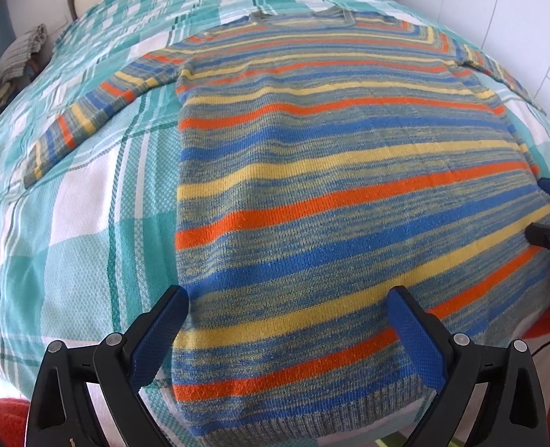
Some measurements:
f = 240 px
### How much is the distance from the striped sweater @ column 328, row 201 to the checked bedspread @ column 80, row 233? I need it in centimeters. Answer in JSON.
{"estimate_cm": 17.0}

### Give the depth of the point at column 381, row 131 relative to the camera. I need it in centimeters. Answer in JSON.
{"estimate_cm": 15.0}

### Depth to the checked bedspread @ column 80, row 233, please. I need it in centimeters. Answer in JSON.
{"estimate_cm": 13.3}

